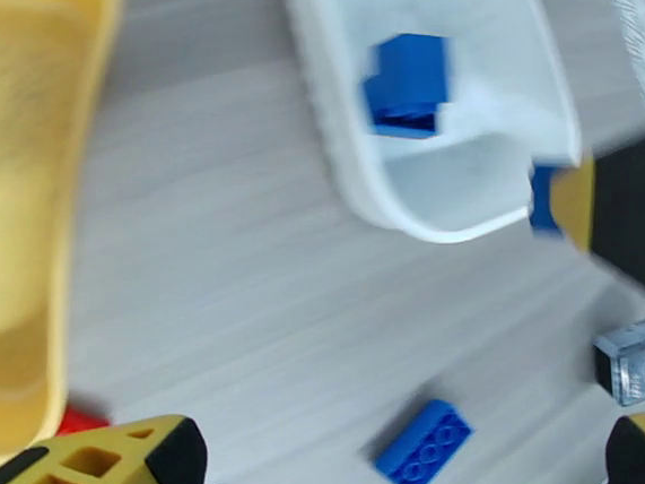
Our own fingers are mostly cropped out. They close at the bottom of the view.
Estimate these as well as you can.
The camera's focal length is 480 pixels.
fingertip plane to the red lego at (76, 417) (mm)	63
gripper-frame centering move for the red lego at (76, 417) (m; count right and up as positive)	[-0.17, -0.09]
